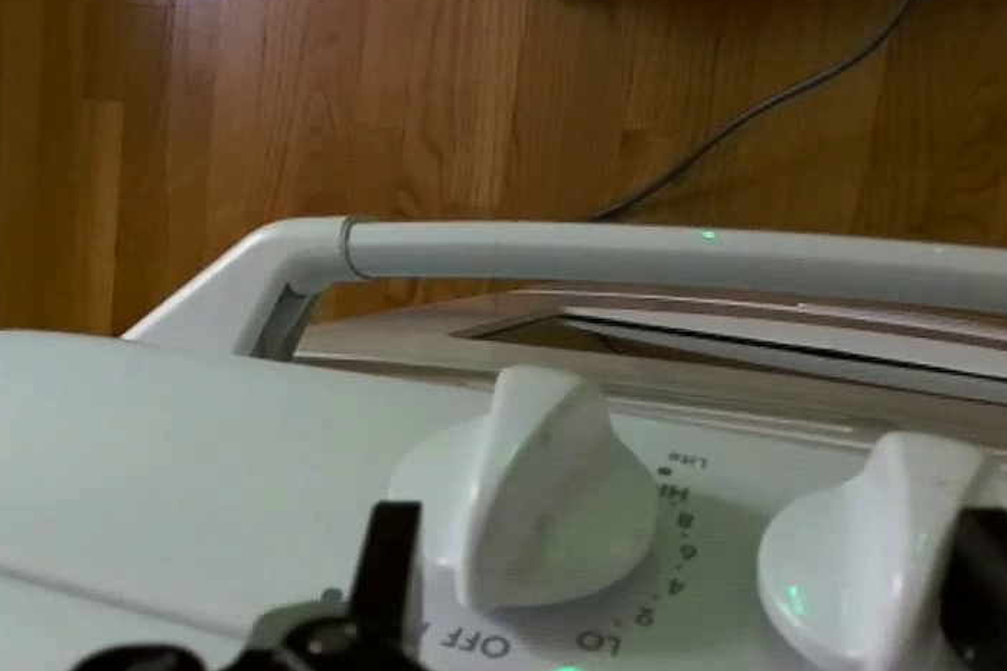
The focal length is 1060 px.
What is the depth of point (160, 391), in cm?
25.4
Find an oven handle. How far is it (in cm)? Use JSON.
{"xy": [237, 312], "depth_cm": 31.6}
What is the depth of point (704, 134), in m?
1.022
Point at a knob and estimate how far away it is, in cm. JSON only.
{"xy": [525, 478], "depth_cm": 18.3}
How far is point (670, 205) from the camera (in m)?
1.044
